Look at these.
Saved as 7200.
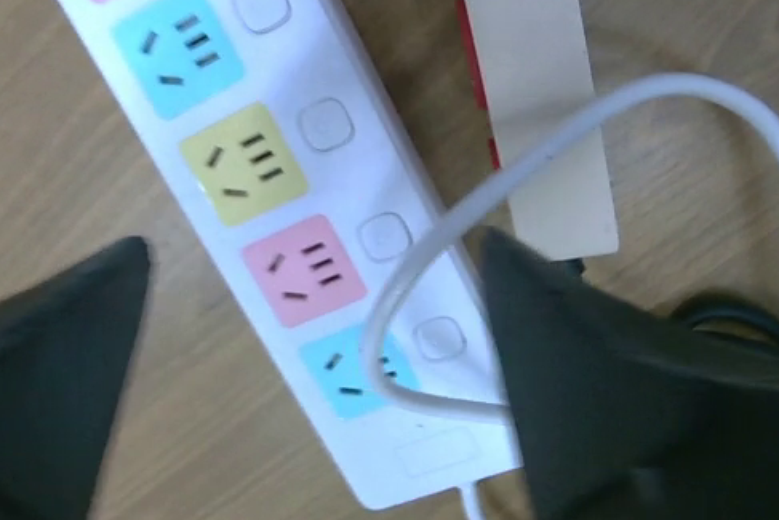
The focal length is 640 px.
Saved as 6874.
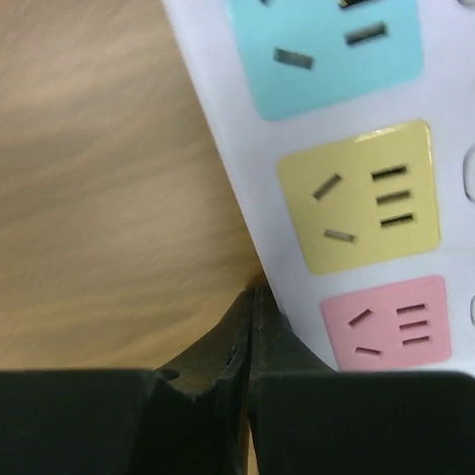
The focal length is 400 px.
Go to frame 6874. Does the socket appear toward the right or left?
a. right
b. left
a
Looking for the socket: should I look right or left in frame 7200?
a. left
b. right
a
